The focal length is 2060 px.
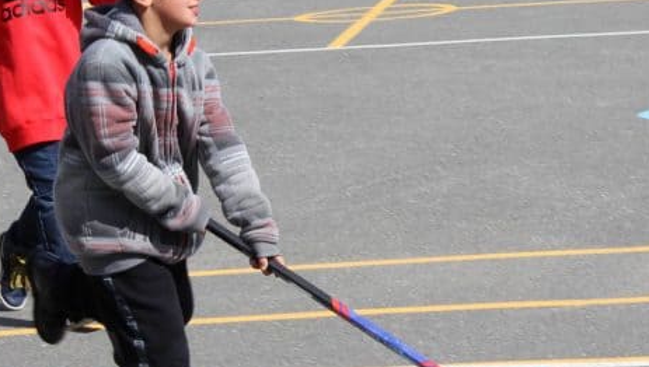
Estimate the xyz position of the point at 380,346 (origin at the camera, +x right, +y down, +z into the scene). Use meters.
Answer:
(0.20, 0.57, 7.20)

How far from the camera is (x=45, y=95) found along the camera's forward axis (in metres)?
7.63

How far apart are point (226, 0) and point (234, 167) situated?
1319cm

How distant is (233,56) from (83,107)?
947cm

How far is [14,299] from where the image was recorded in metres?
8.15

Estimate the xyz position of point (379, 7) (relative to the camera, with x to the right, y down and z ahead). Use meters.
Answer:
(0.46, -1.48, 17.25)

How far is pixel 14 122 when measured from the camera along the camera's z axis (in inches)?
300

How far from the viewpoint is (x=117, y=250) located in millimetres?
5767

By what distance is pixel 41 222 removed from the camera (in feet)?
25.2

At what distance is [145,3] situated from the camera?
18.7 ft

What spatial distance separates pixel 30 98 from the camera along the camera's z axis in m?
7.62

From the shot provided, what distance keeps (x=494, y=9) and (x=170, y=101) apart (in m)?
11.0

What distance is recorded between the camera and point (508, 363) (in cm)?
685

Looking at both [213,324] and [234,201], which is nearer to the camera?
[234,201]

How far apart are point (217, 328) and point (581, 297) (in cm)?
136

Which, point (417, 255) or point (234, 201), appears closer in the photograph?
point (234, 201)

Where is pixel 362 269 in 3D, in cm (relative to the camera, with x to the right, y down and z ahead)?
(16, 35, 845)

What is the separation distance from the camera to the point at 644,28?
1480 centimetres

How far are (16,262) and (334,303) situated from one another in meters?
2.58

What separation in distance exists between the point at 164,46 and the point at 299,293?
2548 millimetres
